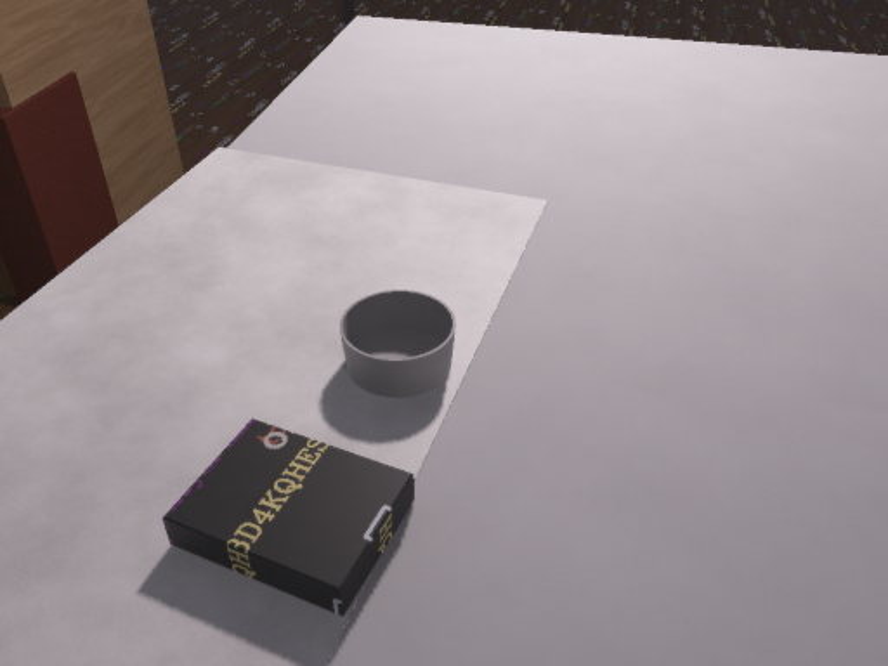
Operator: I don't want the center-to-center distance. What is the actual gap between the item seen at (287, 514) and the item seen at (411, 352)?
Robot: 5.7 cm
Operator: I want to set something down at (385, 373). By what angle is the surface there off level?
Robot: 86 degrees
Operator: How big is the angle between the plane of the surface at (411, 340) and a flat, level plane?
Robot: 0 degrees
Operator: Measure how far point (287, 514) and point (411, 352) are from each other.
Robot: 14.1 cm
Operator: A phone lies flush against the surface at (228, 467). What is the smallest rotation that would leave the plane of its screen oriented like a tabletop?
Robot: 0 degrees
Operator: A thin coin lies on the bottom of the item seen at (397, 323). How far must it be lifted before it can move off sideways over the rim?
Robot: 2.5 cm
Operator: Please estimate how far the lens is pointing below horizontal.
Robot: 38 degrees
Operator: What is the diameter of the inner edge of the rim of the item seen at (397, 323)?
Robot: 6.1 cm
